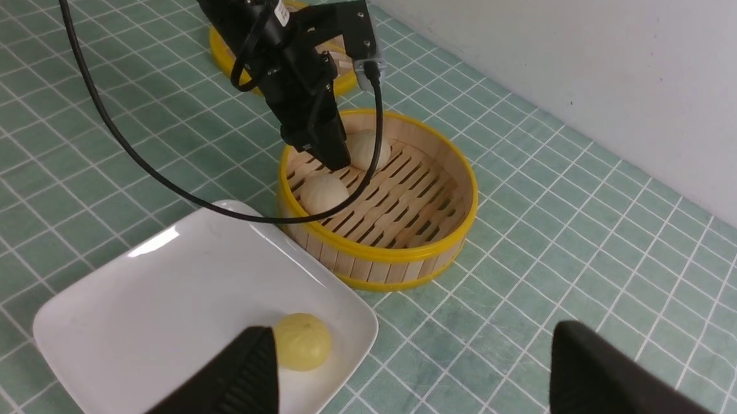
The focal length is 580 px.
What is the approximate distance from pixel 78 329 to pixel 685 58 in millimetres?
750

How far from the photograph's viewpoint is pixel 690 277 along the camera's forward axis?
717 mm

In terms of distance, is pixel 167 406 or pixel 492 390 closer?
pixel 167 406

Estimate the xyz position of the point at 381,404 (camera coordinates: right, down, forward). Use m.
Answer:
(0.012, 0.184, 0.540)

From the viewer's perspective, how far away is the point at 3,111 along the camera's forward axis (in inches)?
27.94

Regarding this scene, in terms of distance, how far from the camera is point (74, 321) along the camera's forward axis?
0.541 m

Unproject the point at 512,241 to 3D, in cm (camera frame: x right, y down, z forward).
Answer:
(17.6, 4.3, 70.7)

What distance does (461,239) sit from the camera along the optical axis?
62.7cm

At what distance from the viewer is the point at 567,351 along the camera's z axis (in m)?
0.105

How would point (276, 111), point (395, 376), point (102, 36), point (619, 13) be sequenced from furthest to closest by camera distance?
point (102, 36)
point (619, 13)
point (395, 376)
point (276, 111)

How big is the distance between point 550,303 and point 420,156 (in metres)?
0.238

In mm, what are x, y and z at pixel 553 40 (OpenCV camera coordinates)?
(267, -240, 842)

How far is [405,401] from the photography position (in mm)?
546

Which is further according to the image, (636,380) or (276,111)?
(276,111)

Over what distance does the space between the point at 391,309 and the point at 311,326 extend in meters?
0.109

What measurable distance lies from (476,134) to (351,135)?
0.213 metres

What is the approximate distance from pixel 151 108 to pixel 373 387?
45.6cm

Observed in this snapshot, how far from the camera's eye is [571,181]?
803 millimetres

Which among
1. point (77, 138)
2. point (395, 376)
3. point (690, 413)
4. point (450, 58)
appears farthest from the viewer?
point (450, 58)

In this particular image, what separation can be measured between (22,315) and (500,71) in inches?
28.49

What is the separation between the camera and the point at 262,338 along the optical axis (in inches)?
4.26

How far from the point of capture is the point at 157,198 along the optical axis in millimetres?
660

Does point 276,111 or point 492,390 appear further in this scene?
point 492,390
